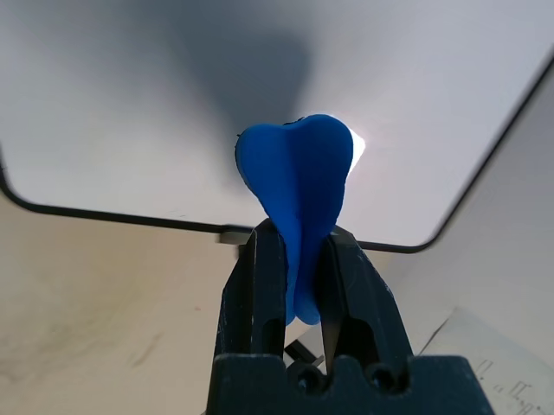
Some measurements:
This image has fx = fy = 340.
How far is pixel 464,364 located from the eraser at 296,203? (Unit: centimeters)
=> 5.9 cm
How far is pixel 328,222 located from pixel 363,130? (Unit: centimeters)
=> 5.9 cm
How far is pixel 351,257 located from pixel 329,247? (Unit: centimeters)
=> 0.8 cm
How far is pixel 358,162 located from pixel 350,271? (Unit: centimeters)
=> 7.6 cm
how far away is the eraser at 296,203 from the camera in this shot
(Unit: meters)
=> 0.105 m
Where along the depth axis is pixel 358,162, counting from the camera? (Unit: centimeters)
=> 15.4 cm
